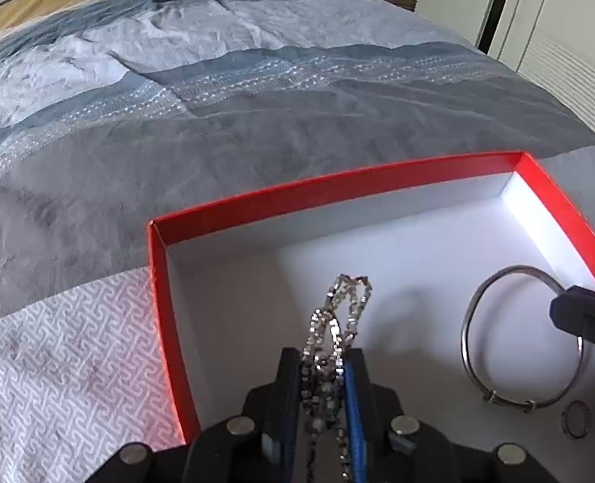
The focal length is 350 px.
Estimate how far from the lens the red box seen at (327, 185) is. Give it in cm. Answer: approx. 14 cm
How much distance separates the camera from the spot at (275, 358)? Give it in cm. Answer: approx. 13 cm
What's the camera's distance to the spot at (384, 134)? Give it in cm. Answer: approx. 23 cm
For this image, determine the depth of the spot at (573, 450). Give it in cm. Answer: approx. 10 cm
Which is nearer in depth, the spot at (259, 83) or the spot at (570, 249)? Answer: the spot at (570, 249)
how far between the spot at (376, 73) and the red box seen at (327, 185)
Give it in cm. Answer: approx. 24 cm
